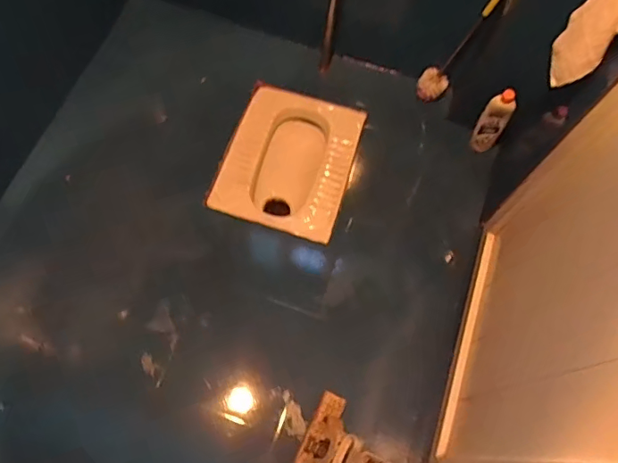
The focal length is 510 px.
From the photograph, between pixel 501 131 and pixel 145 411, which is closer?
pixel 145 411

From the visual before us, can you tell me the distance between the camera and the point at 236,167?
5.413ft

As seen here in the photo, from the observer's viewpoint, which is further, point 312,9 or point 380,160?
point 380,160

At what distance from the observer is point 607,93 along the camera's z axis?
43.83 inches

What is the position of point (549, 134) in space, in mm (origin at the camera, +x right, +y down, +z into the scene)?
(704, -284, 1543)

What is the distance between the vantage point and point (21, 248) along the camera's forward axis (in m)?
1.454

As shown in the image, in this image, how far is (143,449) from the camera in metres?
1.219

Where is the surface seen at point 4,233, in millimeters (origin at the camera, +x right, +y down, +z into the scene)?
(-904, 5, 1454)

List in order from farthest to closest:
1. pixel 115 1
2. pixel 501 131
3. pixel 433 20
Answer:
pixel 115 1 > pixel 433 20 > pixel 501 131

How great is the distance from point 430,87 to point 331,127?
0.351 meters

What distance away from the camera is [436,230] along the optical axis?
2.097m

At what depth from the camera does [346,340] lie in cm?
228.5

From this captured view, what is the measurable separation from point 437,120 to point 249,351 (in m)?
1.089

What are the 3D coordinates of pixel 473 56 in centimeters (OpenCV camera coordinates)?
(51.8, -55.0, 165.6)

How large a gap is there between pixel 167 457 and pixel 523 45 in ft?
4.850

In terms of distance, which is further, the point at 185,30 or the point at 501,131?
the point at 185,30

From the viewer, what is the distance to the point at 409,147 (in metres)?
2.223

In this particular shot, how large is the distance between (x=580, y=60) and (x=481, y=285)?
0.577 metres

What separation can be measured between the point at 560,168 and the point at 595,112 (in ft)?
0.432

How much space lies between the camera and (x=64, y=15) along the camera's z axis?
1.993 meters

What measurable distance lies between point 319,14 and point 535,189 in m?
1.023

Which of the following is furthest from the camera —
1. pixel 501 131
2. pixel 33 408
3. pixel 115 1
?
pixel 115 1

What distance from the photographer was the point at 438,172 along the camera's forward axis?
1.999 m
